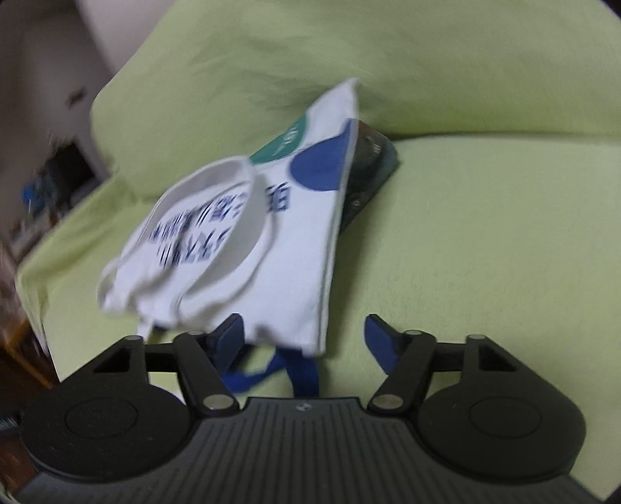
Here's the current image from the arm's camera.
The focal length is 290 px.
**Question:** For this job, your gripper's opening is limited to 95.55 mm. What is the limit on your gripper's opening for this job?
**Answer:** 95.55 mm

**Question:** Could you estimate how far the point at <239, 43> is from the camera?
**Answer:** ~16.2 inches

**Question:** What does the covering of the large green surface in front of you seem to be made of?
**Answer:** It seems to be made of fabric.

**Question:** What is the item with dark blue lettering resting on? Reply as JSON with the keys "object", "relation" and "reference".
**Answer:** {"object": "white item with dark blue lettering", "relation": "on", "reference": "green padded surface"}

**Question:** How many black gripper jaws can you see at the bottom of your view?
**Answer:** There are two black gripper jaws.

